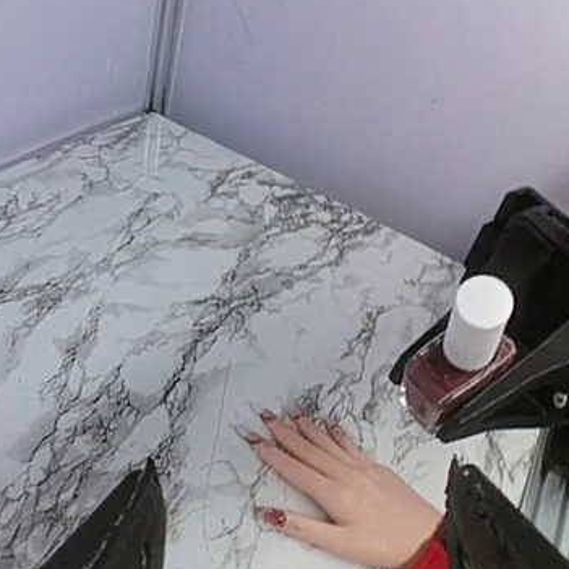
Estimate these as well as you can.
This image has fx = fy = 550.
How far do the arm's fingertips sit from the nails at x=252, y=435? Use millimeters. Tell me briefly.
Distance from the fingertips to the nails at x=252, y=435: 334 mm.
